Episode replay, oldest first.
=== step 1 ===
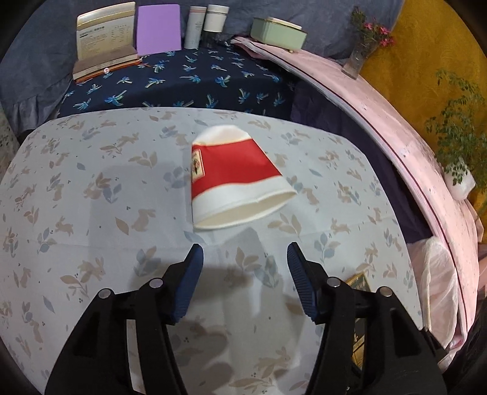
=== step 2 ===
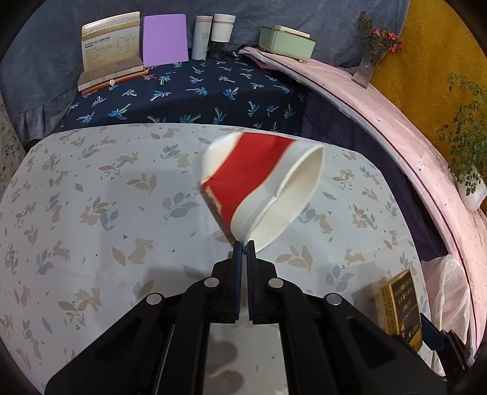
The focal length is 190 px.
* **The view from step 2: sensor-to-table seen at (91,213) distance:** 14 cm.
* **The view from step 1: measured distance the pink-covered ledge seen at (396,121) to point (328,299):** 76 cm.
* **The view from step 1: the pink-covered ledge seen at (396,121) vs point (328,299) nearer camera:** Point (328,299).
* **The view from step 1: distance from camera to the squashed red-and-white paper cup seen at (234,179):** 14 cm.
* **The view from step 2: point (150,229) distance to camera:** 14 cm.
